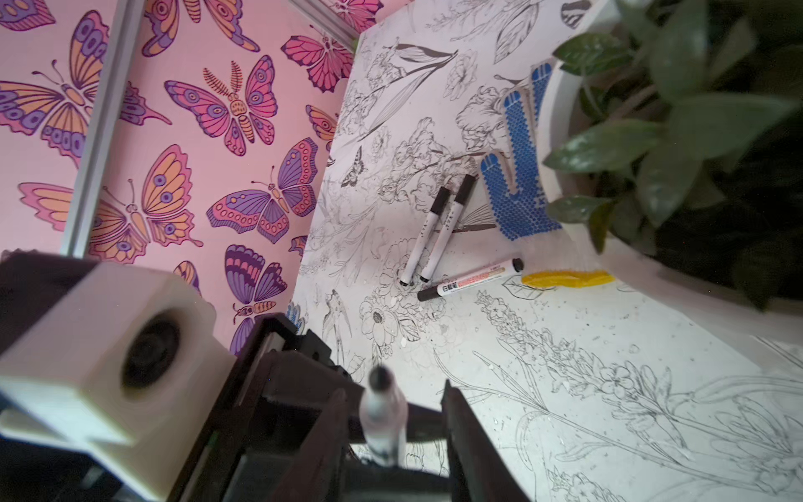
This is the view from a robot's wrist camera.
**The blue-dotted glove's position minus the fingertip position, in camera axes x right, y down, z forward, units of inches: what is it?**
(5.1, -3.3, 7.7)

